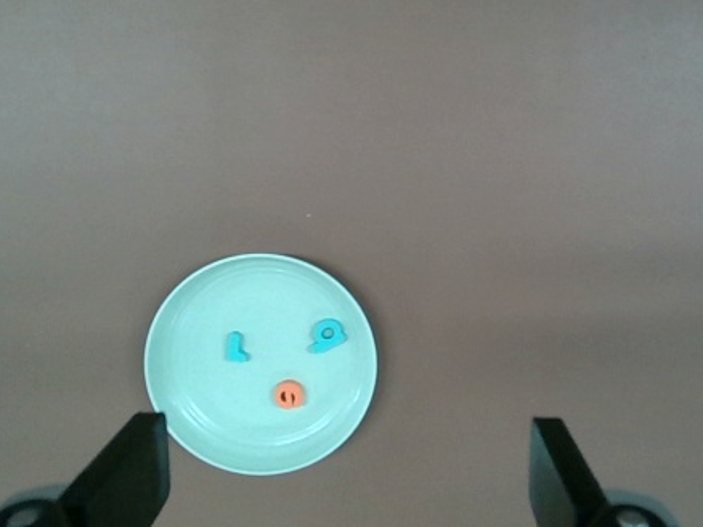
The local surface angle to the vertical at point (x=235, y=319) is 88°.
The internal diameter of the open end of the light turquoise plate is 187 millimeters.
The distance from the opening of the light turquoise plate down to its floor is 18 millimeters.
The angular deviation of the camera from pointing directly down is 12°.
